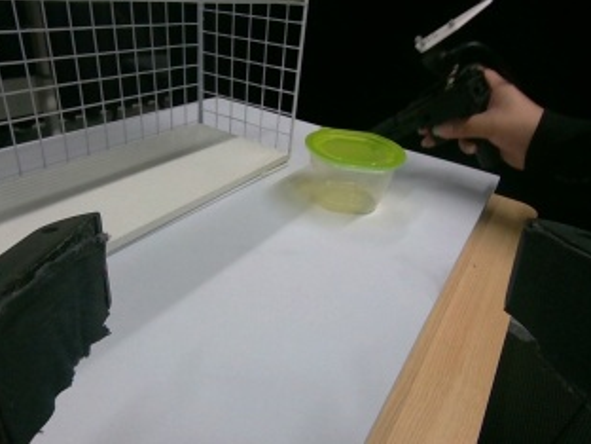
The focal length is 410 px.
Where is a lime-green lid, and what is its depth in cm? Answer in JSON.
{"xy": [351, 148], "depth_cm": 44.1}
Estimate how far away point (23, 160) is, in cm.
43.7
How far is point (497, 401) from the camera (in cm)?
28.8
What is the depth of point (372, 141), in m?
0.448
